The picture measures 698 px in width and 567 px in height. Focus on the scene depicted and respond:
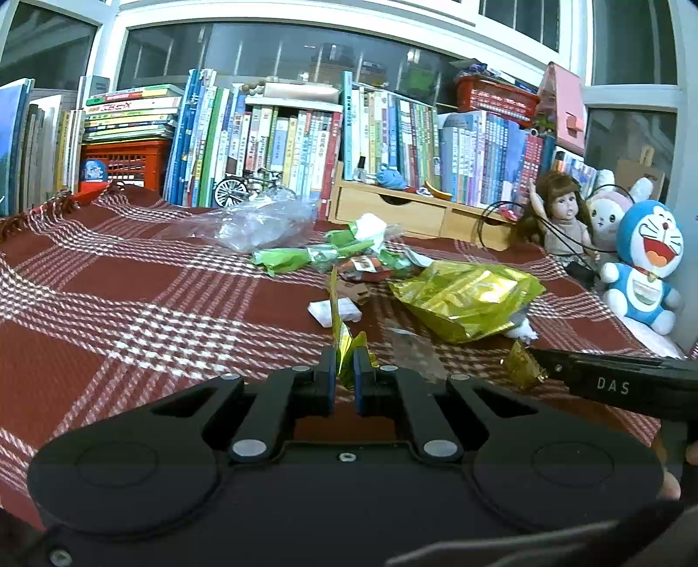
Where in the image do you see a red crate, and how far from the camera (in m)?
(126, 165), 0.537 m

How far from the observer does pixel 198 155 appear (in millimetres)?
590

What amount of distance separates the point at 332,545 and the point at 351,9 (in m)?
0.960

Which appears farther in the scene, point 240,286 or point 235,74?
point 235,74

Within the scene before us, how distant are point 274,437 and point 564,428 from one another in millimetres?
67

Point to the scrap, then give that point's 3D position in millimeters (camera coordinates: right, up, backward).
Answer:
[523,364], at (129, -65, -207)

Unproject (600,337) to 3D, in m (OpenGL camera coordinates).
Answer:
(0.346, -0.085, -0.339)

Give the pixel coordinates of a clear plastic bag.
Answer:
(261, 222)

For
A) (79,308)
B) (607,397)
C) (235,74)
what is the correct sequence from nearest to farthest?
1. (607,397)
2. (79,308)
3. (235,74)

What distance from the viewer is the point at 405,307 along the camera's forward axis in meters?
0.334

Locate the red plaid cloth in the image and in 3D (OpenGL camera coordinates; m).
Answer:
(130, 305), at (-0.185, -0.026, -0.233)

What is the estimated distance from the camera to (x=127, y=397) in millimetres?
152

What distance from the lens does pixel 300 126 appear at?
2.052 feet

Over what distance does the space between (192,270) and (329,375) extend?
0.268 metres

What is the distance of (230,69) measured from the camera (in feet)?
2.535

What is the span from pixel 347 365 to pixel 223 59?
3.239 ft

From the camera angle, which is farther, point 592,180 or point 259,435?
point 592,180

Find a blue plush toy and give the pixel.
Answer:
(646, 265)

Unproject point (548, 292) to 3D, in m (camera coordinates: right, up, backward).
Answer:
(0.335, -0.030, -0.467)

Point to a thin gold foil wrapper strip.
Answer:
(337, 323)

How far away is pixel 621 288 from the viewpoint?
44.5 centimetres

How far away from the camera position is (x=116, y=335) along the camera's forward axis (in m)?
0.195

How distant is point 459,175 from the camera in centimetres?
67.0
